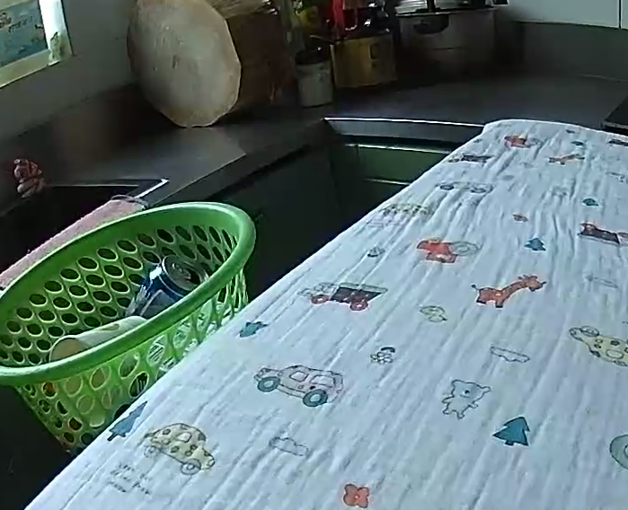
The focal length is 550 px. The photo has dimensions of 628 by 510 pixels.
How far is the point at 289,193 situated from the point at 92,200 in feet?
1.098

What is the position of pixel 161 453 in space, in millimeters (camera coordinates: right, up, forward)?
(-83, -98, 269)

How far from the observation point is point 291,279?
404 millimetres

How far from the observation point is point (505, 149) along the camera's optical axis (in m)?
0.595

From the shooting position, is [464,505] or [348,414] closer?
[464,505]

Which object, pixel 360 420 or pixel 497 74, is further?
pixel 497 74

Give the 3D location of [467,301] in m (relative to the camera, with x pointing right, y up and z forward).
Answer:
(0.095, -0.028, 0.335)

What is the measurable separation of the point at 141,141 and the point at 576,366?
40.09 inches

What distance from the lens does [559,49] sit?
1091 mm

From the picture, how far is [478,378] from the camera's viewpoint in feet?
0.886

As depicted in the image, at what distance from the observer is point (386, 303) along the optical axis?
35.0 cm

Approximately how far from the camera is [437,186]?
0.516 metres

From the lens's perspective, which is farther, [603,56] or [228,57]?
[603,56]

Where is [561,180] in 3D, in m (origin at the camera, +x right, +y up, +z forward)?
(0.231, 0.080, 0.493)

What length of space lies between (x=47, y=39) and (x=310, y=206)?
2.315 feet

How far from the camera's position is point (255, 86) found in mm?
940

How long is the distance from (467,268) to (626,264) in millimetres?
114

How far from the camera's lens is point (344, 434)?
10.03 inches

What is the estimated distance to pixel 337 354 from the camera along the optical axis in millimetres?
312

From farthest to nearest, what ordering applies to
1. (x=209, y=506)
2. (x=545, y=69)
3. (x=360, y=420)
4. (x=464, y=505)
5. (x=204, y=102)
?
(x=545, y=69), (x=204, y=102), (x=360, y=420), (x=209, y=506), (x=464, y=505)

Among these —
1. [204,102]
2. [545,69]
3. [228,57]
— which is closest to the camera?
[228,57]

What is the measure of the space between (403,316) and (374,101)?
71.8 cm

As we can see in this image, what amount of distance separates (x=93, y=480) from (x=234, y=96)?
2.613 feet
